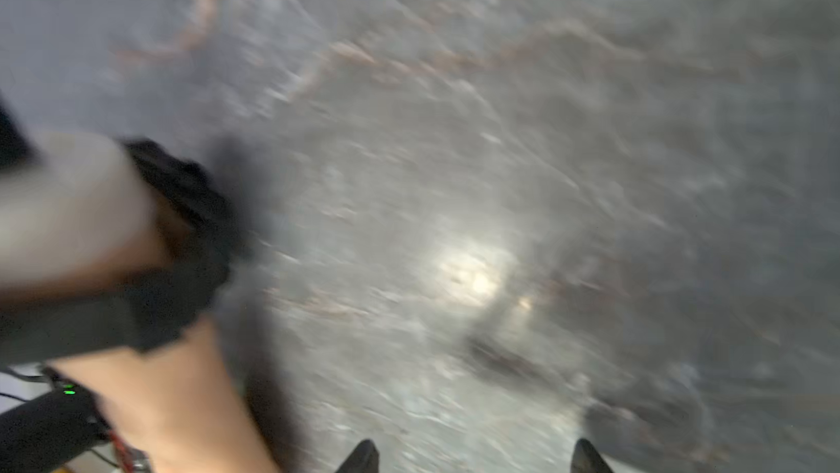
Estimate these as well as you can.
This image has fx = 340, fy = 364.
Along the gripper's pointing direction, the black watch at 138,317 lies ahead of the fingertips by 2 centimeters.
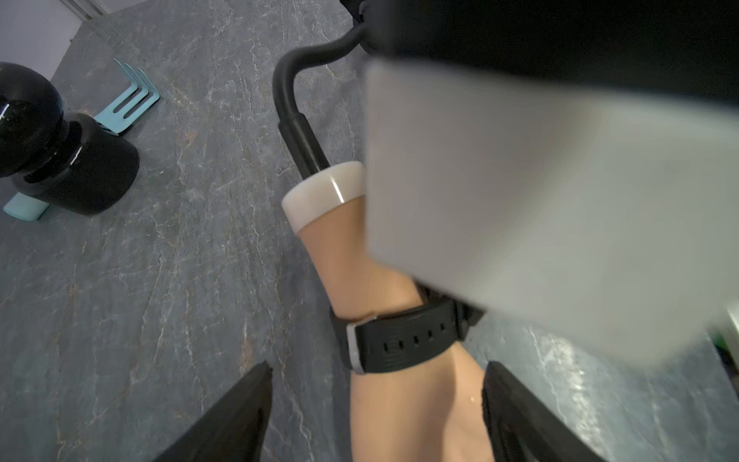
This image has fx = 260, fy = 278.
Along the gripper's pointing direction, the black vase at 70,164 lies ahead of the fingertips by 18 centimeters.
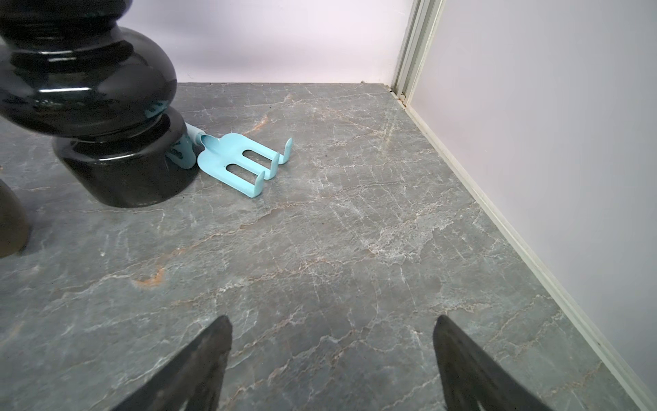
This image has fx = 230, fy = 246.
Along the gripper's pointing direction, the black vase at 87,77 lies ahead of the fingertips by 9 centimeters.
